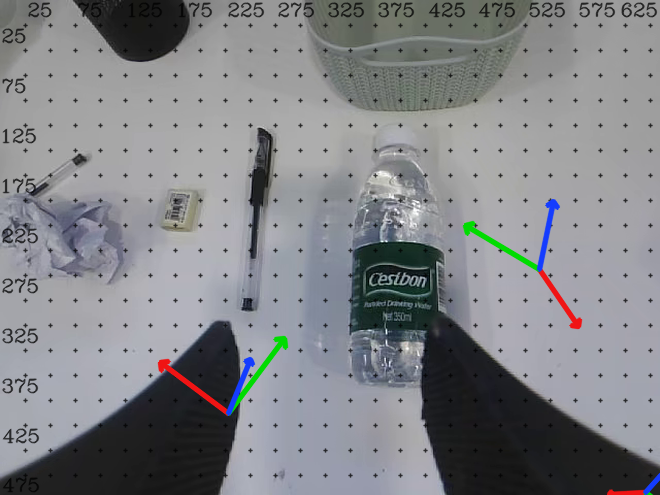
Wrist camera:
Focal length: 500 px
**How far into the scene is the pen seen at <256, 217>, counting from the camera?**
About 39.2 centimetres.

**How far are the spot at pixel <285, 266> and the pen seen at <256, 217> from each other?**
About 4.6 centimetres apart.

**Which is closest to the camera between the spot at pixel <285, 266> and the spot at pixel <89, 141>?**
Looks like the spot at pixel <285, 266>.

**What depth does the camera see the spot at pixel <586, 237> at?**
Roughly 35.3 centimetres.

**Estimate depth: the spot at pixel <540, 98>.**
Approximately 39.5 centimetres.

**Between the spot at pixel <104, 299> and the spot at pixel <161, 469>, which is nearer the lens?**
The spot at pixel <161, 469>.

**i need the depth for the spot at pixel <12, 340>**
I'd estimate 39.2 centimetres.

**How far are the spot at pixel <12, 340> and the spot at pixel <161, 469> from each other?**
They're about 39.5 centimetres apart.

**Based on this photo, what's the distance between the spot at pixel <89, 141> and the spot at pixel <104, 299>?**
Around 14.6 centimetres.

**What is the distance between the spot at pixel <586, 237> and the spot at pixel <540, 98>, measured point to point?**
11.6 centimetres

